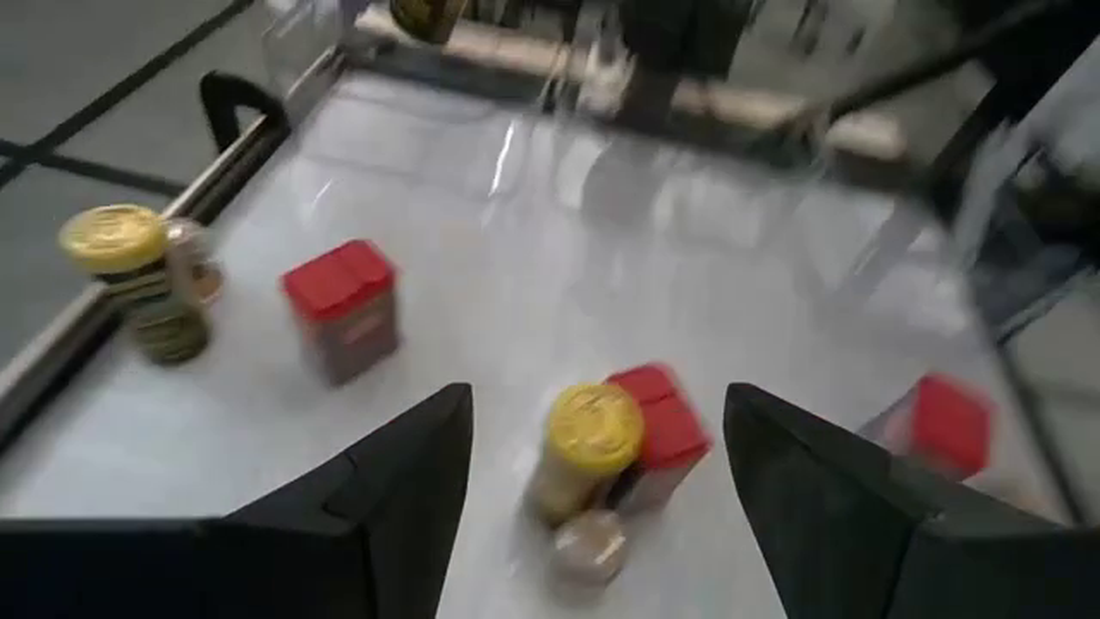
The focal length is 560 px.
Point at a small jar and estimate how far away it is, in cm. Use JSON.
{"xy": [112, 239], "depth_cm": 31.5}
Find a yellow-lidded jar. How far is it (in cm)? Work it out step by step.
Location: (593, 423)
Edges: (549, 417), (610, 480)
Size in pixels = √((610 − 549)² + (480 − 417)²) = 88 px
Real size ≈ 4.6 cm
Depth = focal length × real size / size in pixels = 560 × 4.6 / 88 = 29.3 cm
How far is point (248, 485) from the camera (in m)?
0.348
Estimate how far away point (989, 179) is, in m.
0.581
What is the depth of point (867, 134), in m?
0.701
